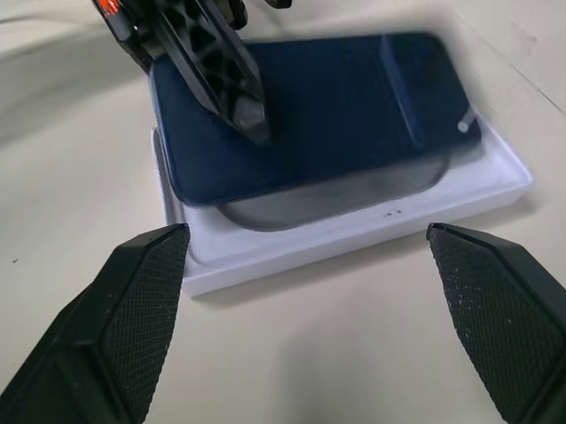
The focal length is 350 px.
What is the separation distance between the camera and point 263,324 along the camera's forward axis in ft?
0.501

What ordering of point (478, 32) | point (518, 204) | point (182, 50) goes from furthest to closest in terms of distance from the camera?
point (478, 32), point (518, 204), point (182, 50)

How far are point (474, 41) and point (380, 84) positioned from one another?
0.152 metres

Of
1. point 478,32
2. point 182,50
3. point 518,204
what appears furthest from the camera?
point 478,32

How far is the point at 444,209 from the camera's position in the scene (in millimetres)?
173

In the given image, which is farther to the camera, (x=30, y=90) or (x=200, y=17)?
(x=30, y=90)

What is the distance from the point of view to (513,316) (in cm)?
6.7

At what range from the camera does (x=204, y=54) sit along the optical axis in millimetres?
135

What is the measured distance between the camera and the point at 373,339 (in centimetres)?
14.8

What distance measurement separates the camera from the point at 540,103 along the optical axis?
0.232 m

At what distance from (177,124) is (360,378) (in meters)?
0.128

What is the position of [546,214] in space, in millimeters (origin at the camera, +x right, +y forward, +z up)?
(137, 182, -1)

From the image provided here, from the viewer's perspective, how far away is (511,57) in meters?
0.259

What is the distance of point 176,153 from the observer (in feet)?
0.464

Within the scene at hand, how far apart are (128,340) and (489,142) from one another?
0.721 ft

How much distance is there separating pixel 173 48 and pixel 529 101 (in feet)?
0.752

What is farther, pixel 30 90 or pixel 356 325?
pixel 30 90

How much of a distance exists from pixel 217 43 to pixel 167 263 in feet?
0.306

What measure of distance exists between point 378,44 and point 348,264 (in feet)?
0.371

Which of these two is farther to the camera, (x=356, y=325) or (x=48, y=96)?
(x=48, y=96)

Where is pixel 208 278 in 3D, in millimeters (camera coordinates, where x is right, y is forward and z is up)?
(-34, 157, -30)

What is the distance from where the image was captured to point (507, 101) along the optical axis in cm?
23.3

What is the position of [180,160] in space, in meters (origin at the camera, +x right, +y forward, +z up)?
(-0.042, 0.141, 0.021)
